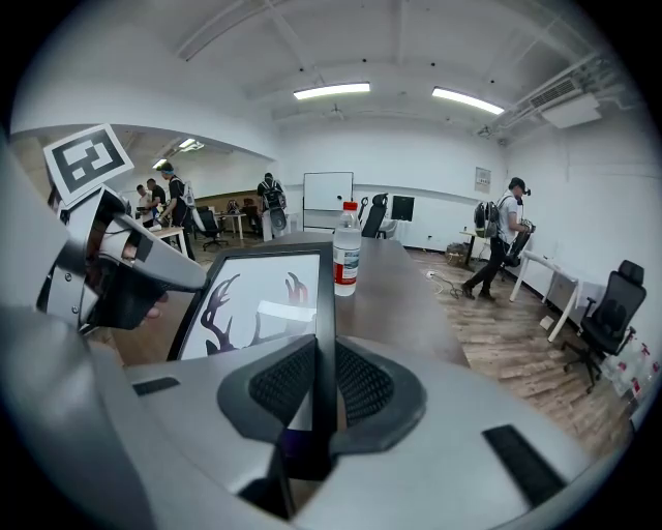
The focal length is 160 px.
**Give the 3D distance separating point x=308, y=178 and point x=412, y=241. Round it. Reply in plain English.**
The distance is about 294 centimeters.

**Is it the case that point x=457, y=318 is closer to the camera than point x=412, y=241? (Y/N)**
Y.

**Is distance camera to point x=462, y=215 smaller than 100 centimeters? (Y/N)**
N.

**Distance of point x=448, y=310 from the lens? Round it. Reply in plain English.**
148 centimeters, roughly.

